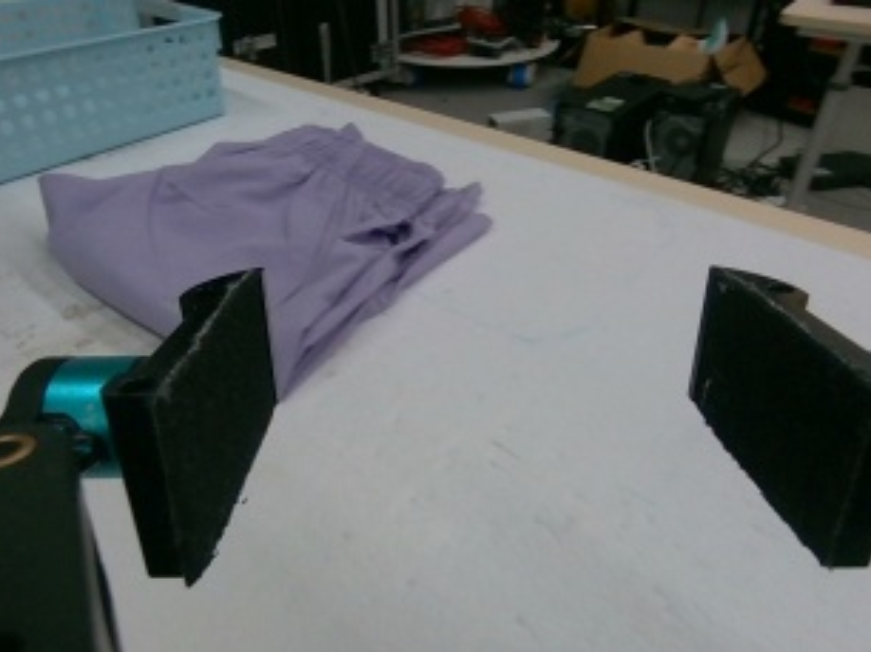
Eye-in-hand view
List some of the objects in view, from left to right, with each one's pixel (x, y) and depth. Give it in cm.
purple cloth shorts: [337, 223], 36.0 cm
black electronic device: [604, 121], 156.3 cm
cardboard box: [636, 46], 234.1 cm
black electronic device: [690, 132], 162.6 cm

